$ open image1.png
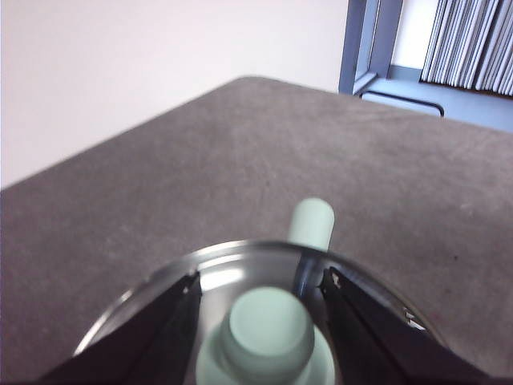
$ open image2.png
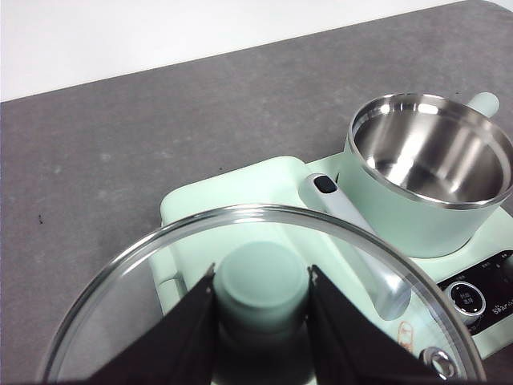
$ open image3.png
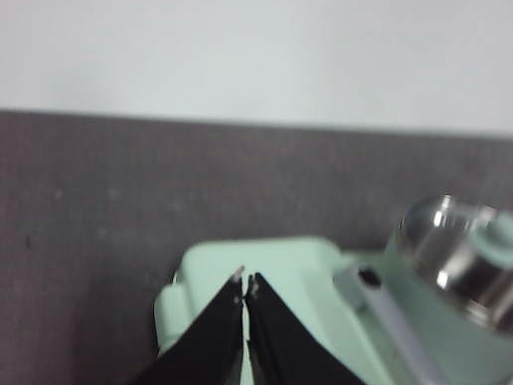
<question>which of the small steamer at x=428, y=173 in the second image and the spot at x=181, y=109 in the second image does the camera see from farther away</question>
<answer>spot at x=181, y=109 in the second image</answer>
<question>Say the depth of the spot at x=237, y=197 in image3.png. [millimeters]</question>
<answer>637</answer>
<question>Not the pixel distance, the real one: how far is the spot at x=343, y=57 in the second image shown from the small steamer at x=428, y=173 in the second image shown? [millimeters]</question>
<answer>391</answer>
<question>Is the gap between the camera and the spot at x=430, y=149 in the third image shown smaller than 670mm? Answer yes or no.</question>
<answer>no</answer>
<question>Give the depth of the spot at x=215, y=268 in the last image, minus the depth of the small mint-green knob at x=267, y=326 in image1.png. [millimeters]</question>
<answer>285</answer>
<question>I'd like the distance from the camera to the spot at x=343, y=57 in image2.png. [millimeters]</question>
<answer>723</answer>
